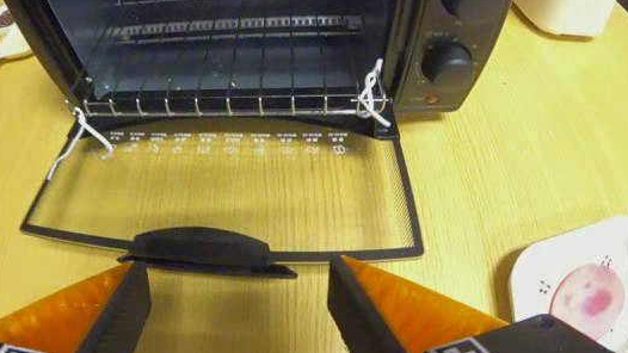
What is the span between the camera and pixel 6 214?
25.6 cm

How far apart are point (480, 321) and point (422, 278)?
16.5 cm

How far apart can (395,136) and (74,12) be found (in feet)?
0.861

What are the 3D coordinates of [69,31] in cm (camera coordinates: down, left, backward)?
(-11.5, 17.4, -22.2)

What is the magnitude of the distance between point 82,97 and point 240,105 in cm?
12.8

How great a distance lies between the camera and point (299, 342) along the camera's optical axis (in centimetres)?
23.5

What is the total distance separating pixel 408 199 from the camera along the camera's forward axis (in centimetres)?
29.3

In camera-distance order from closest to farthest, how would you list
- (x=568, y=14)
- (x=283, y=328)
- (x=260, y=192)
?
(x=283, y=328) < (x=260, y=192) < (x=568, y=14)

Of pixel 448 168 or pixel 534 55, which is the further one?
pixel 534 55

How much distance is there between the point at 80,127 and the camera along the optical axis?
27.2 cm

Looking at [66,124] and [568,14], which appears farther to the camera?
[568,14]

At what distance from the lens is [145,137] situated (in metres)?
0.306

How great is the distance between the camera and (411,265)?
0.881 ft

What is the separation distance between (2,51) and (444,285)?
1.740 ft

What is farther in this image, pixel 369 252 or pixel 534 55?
pixel 534 55

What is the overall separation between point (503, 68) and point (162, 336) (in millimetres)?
413

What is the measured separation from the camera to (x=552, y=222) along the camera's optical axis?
28.0 centimetres

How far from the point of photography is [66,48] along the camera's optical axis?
22.4 cm

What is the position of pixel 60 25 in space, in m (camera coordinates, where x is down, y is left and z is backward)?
(-0.115, 0.173, -0.208)

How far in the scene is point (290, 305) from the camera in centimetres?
24.9

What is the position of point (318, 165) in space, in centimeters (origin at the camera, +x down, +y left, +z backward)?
(-1.0, -0.3, -30.2)

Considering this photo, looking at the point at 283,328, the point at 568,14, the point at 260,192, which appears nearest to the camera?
the point at 283,328
